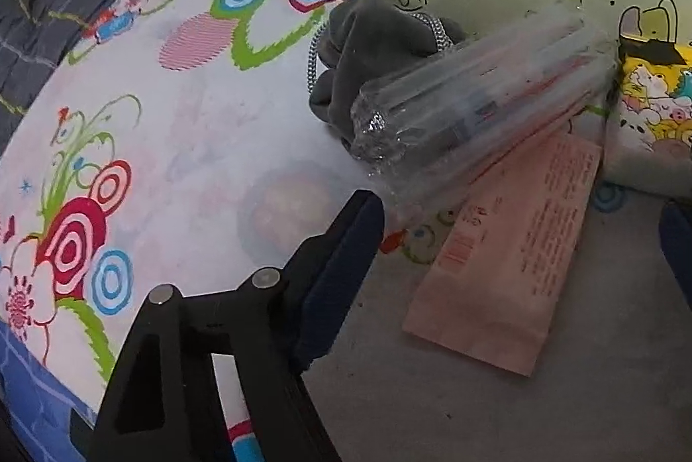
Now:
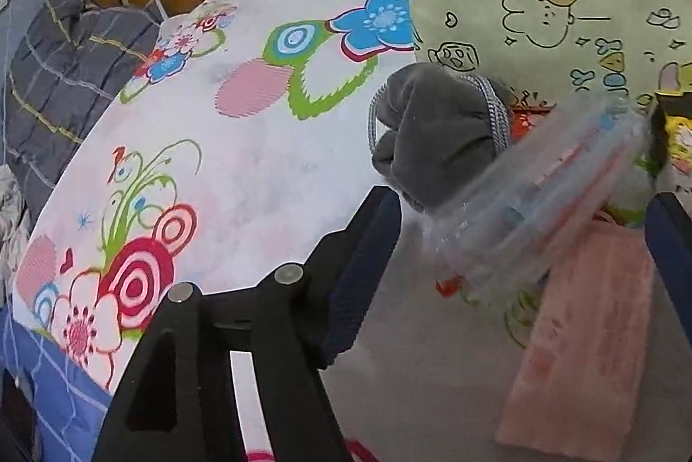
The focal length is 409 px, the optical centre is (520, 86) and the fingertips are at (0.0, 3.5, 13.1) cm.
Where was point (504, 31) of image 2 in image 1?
out of view
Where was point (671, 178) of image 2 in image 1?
[619, 113]
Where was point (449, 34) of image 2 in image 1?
out of view
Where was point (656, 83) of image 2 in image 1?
[616, 29]
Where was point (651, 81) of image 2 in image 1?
[611, 26]
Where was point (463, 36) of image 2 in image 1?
out of view
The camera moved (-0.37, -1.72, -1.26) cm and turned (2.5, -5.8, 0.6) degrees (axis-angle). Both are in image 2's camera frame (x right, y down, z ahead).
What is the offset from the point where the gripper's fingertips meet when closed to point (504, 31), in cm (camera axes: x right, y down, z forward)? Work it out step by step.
In image 1: out of view, so can't triangulate
Depth ~ 16.8 cm
Right of the camera = (x - centre x) * depth / focal length = (504 - 520) * 16.8 / 409 = -0.7 cm
Down from the camera = (y - centre y) * depth / focal length = (31 - 86) * 16.8 / 409 = -2.3 cm
From the fingertips = (right, down, depth) - fingertips = (-0.7, -2.3, 16.8) - (0.0, 3.5, 13.1) = (-0.7, -5.8, 3.7) cm
Between the fingers? no
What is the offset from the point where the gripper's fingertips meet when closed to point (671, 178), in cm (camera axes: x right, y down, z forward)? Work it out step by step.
In image 1: (619, 113)
Lens distortion: too large to triangulate
Depth ~ 15.3 cm
Right of the camera ~ 6.0 cm
Down from the camera ~ 3.7 cm
From the fingertips = (right, down, depth) - fingertips = (6.0, 3.7, 15.3) - (0.0, 3.5, 13.1) = (6.0, 0.2, 2.2) cm
Between the fingers? no
